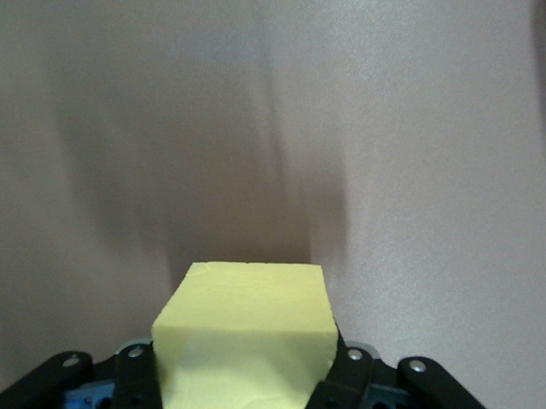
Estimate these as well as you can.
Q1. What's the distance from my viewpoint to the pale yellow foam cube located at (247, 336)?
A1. ~11.1 cm

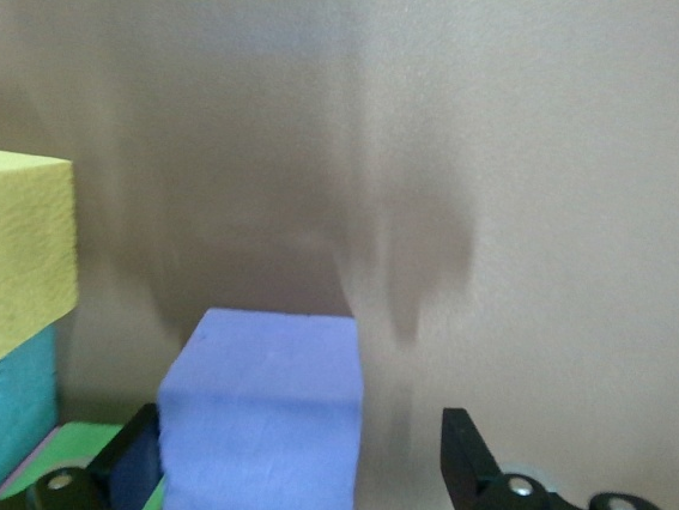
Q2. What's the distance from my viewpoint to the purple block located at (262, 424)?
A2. ~12.8 cm

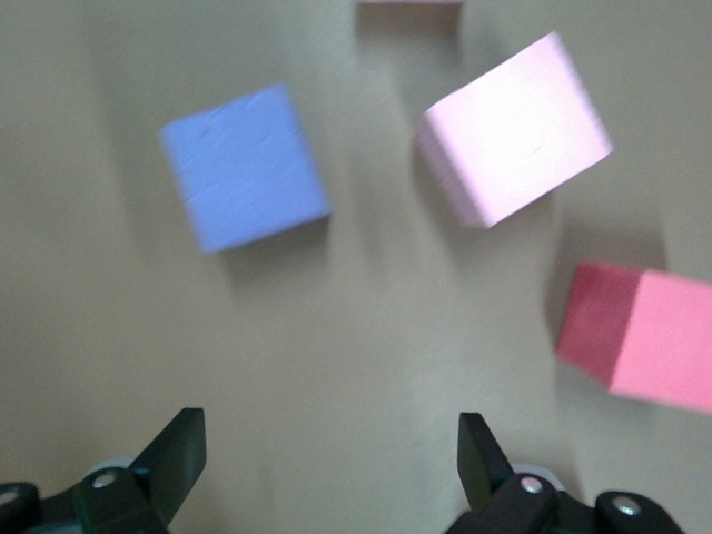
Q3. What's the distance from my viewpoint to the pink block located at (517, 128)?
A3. ~19.1 cm

